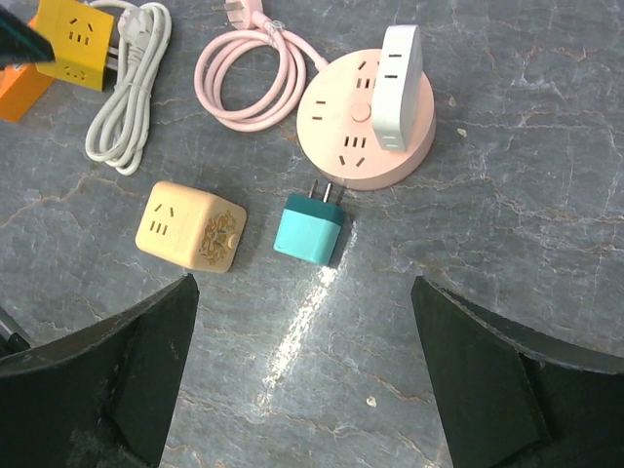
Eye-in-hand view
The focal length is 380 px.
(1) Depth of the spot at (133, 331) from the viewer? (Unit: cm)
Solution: 9.8 cm
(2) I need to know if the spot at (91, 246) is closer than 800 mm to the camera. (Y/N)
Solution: Y
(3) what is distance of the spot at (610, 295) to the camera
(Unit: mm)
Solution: 230 mm
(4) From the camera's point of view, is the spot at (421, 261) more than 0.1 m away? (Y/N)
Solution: Y
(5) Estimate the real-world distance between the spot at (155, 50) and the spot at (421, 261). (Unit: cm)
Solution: 32.0 cm
